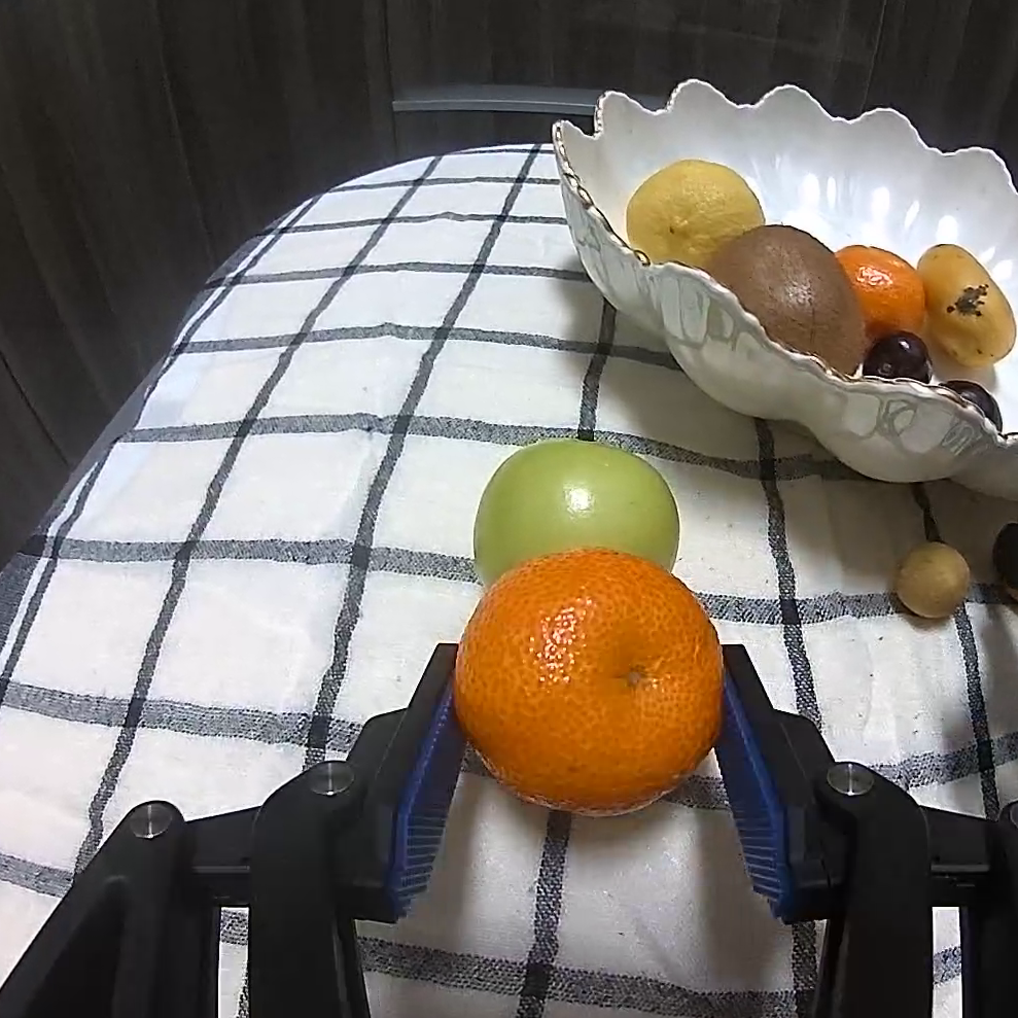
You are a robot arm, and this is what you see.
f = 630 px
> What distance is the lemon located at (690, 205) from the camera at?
21.4cm
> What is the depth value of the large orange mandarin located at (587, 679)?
9.1cm
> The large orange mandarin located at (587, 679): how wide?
4.3cm
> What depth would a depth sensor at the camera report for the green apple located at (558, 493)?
13.8cm
